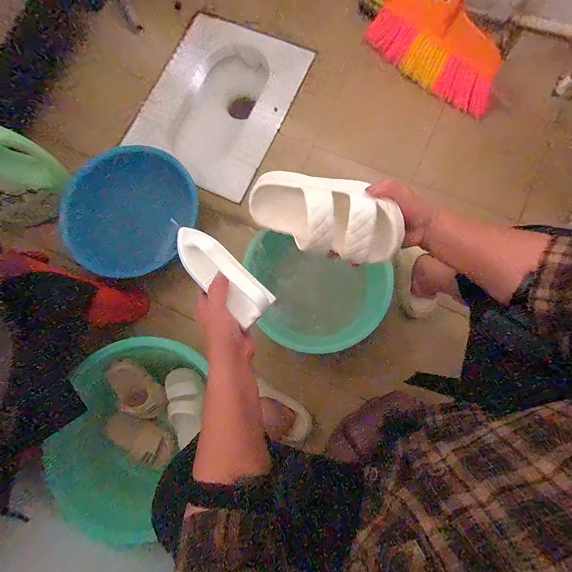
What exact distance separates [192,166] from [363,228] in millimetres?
869

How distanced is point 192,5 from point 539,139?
1.136 meters

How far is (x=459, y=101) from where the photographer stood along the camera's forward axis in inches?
33.18

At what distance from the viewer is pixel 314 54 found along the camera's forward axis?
3.038ft

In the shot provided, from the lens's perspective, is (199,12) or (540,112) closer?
(540,112)

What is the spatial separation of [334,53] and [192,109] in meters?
0.486

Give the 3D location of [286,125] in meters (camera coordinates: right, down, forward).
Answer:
(0.001, -0.478, 0.913)

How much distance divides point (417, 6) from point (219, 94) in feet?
2.091

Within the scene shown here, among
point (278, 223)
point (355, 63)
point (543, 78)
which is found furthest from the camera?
point (355, 63)

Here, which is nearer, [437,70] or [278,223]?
[278,223]

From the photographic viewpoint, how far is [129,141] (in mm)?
921

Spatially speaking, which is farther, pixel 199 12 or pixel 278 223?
pixel 199 12

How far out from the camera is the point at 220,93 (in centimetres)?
105.7

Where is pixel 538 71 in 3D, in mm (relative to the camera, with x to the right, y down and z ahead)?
(636, -540, 770)

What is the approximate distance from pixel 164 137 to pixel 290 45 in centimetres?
48.2

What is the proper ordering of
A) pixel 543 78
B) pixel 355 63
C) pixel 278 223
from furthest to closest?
pixel 355 63, pixel 543 78, pixel 278 223

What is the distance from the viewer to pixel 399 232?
36.3 cm

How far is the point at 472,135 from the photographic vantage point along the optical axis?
0.863 m

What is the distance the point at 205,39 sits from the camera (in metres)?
1.018

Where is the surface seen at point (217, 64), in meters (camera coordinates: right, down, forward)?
(-0.234, -0.752, 1.041)

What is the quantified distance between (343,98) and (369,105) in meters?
0.083

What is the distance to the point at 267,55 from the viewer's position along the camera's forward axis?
96.6cm

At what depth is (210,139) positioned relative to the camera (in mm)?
1077
